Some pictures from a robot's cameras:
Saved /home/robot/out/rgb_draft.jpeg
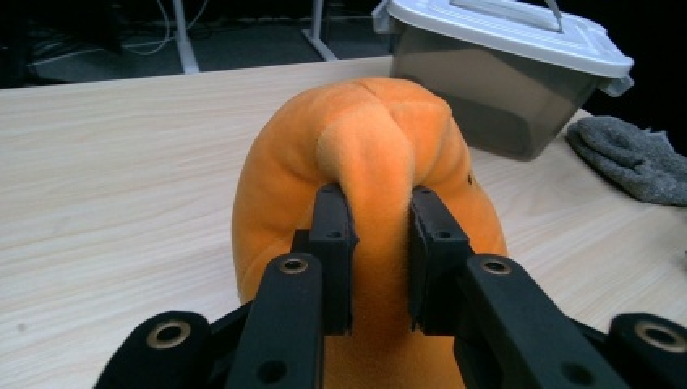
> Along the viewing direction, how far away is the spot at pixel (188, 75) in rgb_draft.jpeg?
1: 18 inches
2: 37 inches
1: 18 inches
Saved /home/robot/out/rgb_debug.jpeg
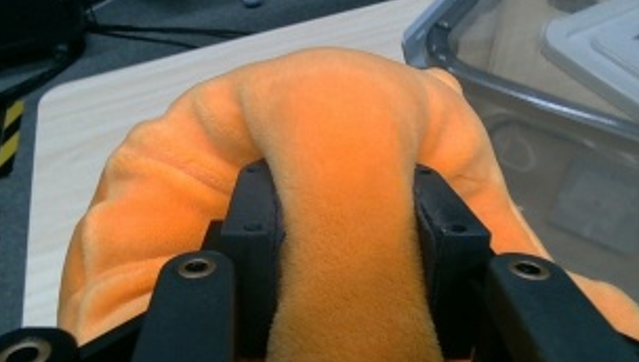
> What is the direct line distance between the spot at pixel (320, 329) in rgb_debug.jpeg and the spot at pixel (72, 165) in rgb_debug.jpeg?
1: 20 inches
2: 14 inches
2: 14 inches
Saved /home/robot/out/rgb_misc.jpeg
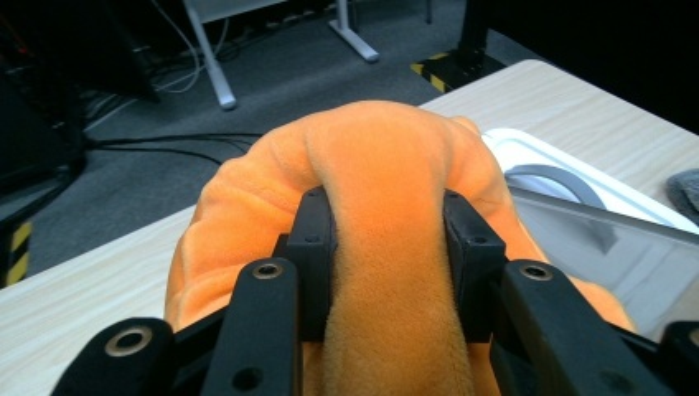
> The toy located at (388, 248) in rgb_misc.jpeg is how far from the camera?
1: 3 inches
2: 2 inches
1: 3 inches
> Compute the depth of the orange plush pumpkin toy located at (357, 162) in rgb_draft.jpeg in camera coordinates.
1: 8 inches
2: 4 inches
2: 4 inches
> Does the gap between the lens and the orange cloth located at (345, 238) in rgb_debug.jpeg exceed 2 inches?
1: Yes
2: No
1: Yes
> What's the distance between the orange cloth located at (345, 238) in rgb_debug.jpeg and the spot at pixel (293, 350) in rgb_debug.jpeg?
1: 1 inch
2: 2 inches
1: 1 inch
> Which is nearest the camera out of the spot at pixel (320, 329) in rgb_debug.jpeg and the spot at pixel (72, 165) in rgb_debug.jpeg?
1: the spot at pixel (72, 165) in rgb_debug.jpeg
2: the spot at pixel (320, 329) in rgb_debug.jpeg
2: the spot at pixel (320, 329) in rgb_debug.jpeg
